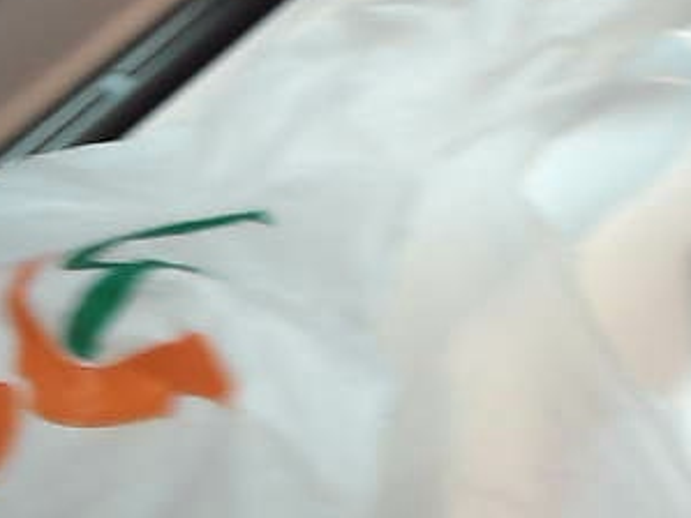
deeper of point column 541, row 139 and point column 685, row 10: Point column 541, row 139
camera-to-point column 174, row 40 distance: 0.525 m
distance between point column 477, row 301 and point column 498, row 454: 0.056 m
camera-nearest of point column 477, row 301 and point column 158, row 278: Point column 158, row 278
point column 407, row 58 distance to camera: 0.296 m
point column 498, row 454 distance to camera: 0.327 m
